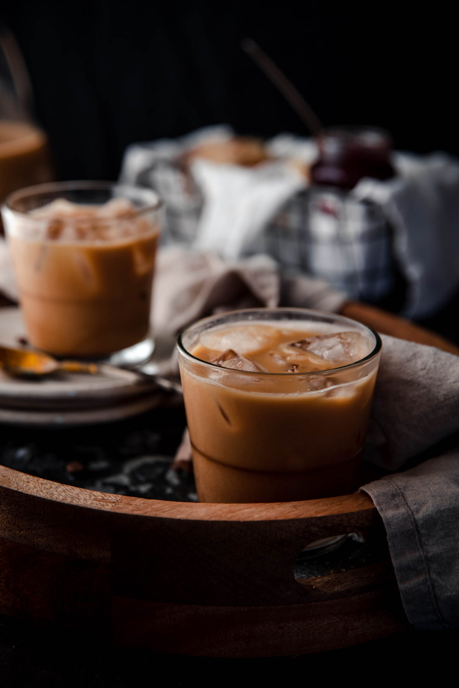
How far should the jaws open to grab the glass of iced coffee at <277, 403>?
3.5 in
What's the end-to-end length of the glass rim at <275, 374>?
3.3 in
